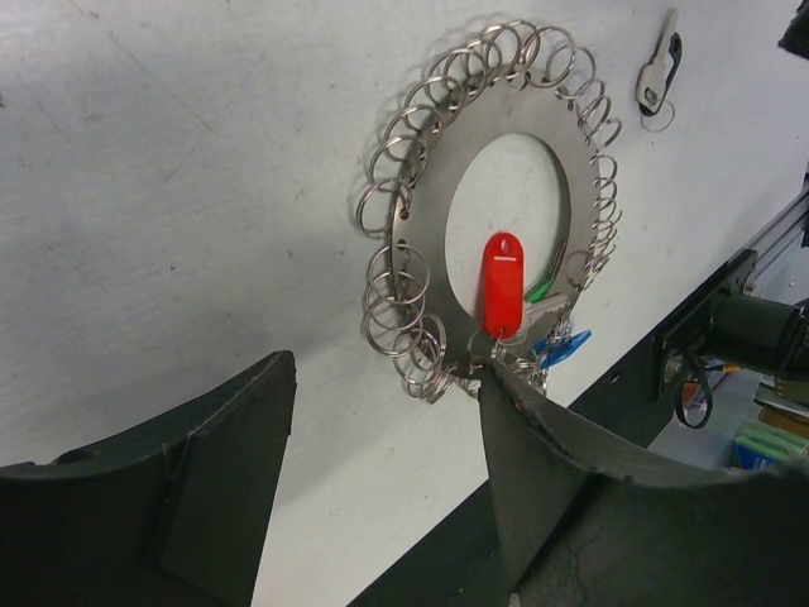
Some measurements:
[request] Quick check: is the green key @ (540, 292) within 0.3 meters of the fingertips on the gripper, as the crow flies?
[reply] Yes
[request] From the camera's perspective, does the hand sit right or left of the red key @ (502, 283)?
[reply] Left
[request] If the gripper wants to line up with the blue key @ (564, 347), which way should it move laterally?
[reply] Right
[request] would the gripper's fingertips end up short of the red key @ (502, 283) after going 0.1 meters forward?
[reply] No
